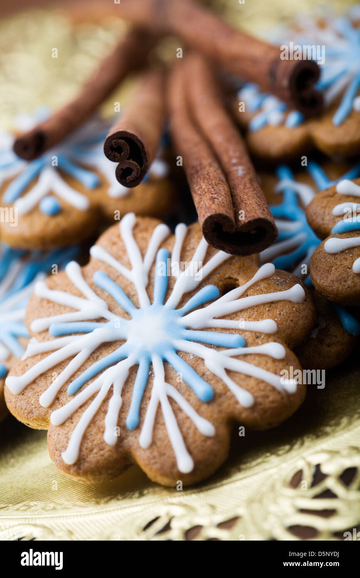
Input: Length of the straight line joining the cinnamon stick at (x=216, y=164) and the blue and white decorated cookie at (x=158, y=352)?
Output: 0.05 metres
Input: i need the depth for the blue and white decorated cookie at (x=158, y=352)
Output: 0.18 metres
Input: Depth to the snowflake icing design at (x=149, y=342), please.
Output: 0.18 metres
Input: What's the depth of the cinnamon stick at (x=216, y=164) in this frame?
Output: 0.19 metres
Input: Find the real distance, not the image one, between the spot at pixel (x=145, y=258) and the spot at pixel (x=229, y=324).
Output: 0.03 metres
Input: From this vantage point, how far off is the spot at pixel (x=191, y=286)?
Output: 0.19 metres
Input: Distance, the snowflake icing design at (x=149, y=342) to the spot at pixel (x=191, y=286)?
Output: 0.02 metres
